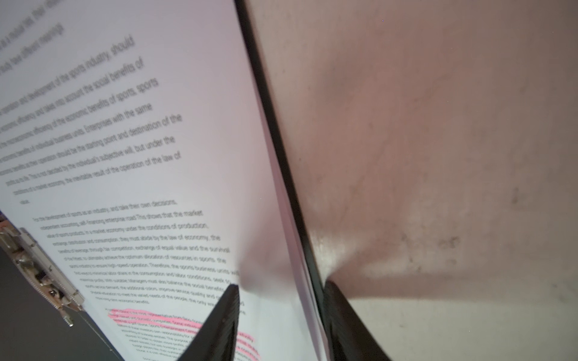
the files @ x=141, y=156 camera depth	8.7 centimeters
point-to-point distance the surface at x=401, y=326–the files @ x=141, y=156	13.4 centimeters
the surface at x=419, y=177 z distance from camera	6.3 centimeters
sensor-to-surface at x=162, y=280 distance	12.4 centimeters
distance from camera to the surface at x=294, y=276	9.4 centimeters
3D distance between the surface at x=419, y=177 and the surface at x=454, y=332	7.0 centimeters
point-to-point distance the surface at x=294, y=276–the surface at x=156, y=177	7.5 centimeters
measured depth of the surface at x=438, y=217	6.7 centimeters
